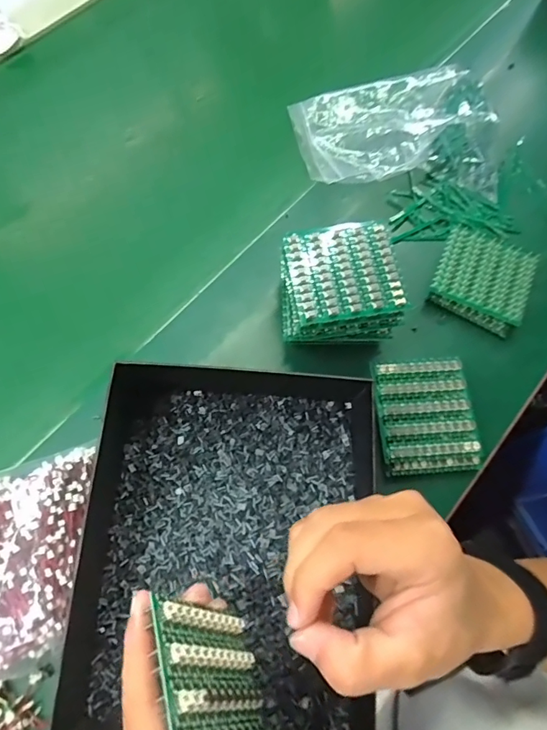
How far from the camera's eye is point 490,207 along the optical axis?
0.505 m

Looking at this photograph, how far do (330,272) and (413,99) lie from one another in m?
0.289

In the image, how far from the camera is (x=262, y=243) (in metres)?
0.486

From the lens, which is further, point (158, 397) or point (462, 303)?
point (462, 303)

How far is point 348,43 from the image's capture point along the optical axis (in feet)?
4.300

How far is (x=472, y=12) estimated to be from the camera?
959mm

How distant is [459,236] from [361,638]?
38.8 centimetres

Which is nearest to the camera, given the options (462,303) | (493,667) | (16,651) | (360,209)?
(493,667)

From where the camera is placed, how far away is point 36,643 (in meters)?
0.316

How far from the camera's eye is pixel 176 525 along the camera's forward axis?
1.093ft

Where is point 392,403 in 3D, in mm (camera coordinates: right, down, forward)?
(102, 33, 406)

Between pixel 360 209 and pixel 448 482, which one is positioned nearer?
pixel 448 482

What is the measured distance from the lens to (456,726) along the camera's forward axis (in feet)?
1.065

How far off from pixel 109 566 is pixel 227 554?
8.6 centimetres

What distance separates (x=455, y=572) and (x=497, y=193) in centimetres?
44.4

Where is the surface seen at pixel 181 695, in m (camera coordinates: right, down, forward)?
(-0.038, 0.136, 0.195)

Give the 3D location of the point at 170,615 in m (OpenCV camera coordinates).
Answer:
(-0.047, 0.115, 0.217)

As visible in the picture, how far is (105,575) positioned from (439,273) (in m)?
0.383

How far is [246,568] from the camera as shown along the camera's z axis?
0.313 m

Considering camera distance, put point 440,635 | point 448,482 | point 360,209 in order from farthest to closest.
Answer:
1. point 360,209
2. point 448,482
3. point 440,635

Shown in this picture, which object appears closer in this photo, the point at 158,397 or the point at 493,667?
the point at 493,667

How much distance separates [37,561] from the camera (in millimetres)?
319
